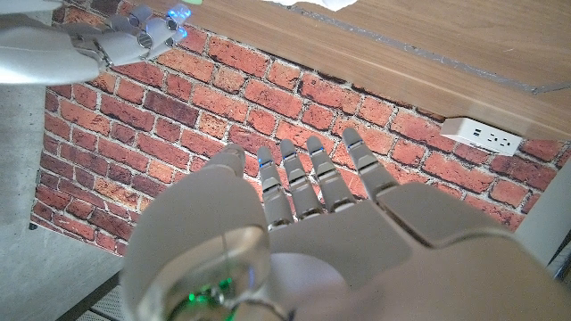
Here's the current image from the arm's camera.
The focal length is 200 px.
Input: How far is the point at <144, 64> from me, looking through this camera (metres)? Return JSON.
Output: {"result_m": 0.625}
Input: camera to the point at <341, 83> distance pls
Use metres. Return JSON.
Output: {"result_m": 0.570}
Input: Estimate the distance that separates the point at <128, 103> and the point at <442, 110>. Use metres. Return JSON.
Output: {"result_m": 0.921}
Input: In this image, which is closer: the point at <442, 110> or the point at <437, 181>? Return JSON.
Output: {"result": "point at <442, 110>"}
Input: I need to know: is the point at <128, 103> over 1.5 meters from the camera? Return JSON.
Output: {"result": false}
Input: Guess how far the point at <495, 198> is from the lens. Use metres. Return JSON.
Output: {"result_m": 0.572}
